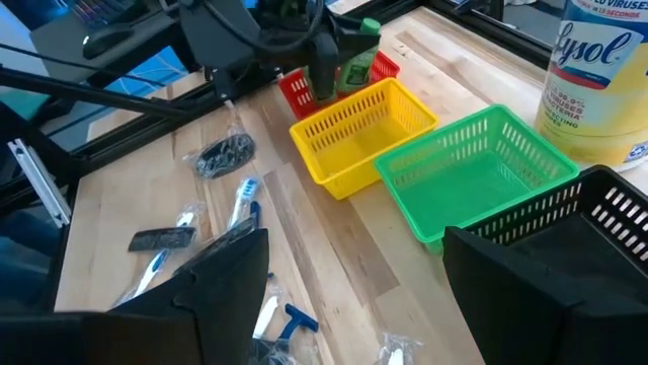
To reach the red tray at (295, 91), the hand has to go left.
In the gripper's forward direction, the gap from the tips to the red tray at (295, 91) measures 422 mm.
